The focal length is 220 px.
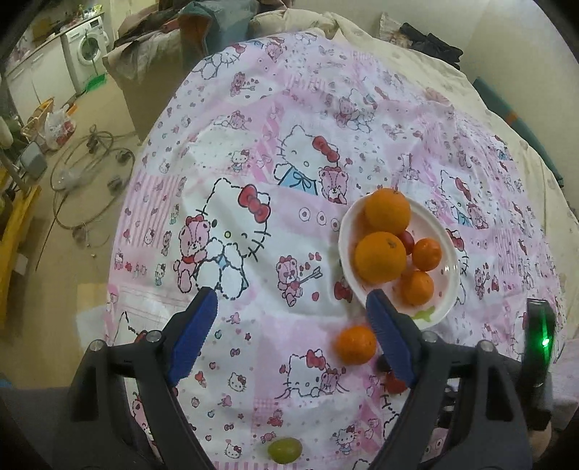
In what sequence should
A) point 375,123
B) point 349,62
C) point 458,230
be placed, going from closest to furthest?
point 458,230 → point 375,123 → point 349,62

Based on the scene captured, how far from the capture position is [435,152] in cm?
41.3

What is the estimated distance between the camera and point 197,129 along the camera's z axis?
285mm

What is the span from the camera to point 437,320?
0.22 meters

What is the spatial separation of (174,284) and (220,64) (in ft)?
1.16

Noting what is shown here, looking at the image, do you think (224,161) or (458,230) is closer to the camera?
(224,161)

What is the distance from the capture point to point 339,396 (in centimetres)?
18.2

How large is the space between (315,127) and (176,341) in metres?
0.36

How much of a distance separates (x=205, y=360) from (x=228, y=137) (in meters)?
0.27

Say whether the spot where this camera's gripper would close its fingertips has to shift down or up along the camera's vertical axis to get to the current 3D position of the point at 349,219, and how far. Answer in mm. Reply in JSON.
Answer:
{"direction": "up", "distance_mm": 51}

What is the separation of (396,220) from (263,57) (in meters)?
0.40

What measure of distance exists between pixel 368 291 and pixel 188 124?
34.8 cm

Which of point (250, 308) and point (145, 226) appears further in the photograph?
point (145, 226)

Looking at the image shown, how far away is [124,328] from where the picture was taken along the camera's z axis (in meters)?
0.17

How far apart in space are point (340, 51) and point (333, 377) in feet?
2.54

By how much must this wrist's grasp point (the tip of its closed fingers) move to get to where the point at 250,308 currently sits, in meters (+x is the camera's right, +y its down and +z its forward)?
(-0.038, 0.038, 0.073)

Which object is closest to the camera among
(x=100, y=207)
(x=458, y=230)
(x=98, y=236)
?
(x=458, y=230)

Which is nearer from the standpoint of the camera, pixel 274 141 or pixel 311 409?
pixel 311 409

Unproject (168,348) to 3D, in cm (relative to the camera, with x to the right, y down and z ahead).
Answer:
(-4.4, 4.2, 6.4)

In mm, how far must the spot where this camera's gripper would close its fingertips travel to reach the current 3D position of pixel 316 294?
111

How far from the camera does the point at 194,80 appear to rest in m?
0.27

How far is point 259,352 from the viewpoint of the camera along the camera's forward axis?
185 mm

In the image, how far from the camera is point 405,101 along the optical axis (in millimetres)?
424

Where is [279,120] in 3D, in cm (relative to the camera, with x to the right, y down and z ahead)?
(-1.8, -18.0, 32.8)

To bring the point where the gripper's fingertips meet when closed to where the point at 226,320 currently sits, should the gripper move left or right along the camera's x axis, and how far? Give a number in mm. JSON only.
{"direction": "left", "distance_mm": 58}

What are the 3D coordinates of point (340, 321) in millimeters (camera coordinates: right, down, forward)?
(54, 98, 225)

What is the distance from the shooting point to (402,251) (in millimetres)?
231
